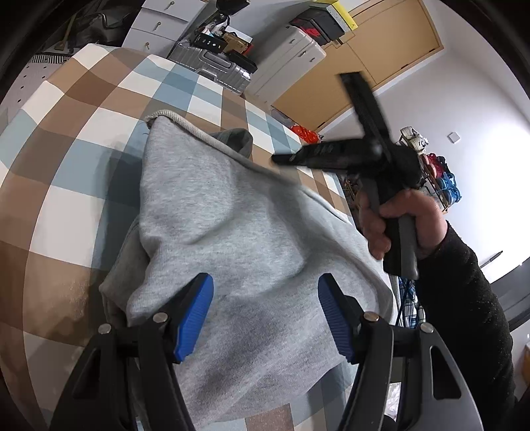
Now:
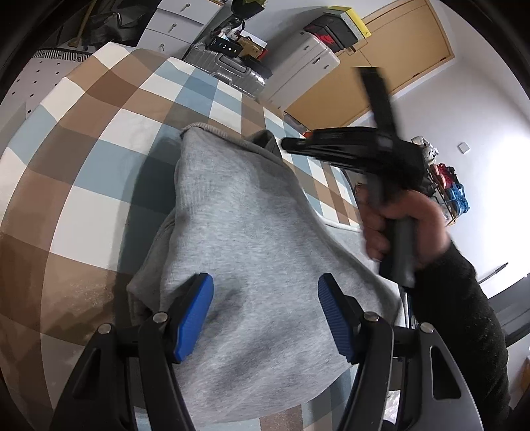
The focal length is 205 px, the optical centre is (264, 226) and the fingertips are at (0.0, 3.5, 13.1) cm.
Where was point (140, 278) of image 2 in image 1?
[112, 277]
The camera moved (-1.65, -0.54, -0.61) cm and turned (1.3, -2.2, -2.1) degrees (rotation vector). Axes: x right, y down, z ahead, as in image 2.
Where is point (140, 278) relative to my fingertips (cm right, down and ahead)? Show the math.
Match in image 1: (112, 277)
Lens distortion: too large to triangulate
Depth ≈ 11.3 cm
Right of the camera ≈ -8.1 cm
Down from the camera ≈ 3.4 cm
Offset = (right, down, depth) - fingertips = (-8.1, 3.4, 11.3) - (0.0, 3.5, 13.1) = (-8.1, -0.1, -1.8) cm
Between the fingers? no
